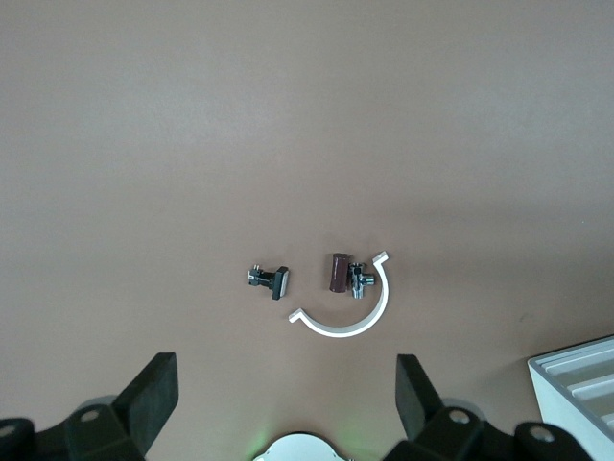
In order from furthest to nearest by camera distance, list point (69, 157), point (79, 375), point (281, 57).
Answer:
point (79, 375) → point (69, 157) → point (281, 57)

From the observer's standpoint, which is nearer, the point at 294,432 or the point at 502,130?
the point at 502,130

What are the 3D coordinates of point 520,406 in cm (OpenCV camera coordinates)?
(38.7, 31.6, 67.7)

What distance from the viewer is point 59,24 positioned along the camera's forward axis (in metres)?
0.564

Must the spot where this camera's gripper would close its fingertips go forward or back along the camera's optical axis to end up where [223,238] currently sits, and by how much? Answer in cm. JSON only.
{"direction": "forward", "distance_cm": 46.3}

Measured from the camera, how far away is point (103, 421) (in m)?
0.102

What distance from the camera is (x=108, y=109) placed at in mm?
588

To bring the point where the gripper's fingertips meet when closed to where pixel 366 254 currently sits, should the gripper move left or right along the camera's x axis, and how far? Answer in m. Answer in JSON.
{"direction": "right", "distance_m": 0.106}

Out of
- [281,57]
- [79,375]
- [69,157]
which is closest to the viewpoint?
[281,57]

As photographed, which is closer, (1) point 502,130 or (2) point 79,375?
(1) point 502,130

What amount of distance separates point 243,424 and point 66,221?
0.485m

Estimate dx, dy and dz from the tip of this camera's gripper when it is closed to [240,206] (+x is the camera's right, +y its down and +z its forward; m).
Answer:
(-0.105, -0.110, 0.451)

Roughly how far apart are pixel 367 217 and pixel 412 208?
0.239 ft

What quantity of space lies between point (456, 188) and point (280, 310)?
358 millimetres

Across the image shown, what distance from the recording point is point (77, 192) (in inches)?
24.33

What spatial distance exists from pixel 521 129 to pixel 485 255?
208 millimetres

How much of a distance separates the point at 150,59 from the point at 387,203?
43.5cm

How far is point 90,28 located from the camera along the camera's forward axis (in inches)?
22.21

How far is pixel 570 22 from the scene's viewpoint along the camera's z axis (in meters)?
0.543

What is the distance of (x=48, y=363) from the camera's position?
0.687 m

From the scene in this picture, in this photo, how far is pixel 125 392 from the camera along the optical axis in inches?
4.66

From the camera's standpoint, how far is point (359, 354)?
0.664m

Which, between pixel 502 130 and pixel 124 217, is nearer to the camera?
pixel 502 130

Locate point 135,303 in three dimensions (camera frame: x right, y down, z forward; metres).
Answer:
(-0.309, 0.121, 0.657)

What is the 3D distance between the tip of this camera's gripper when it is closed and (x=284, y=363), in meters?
0.537

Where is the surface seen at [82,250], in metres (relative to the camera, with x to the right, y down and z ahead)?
(-0.395, 0.027, 0.639)

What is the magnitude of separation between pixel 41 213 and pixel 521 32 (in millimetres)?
819
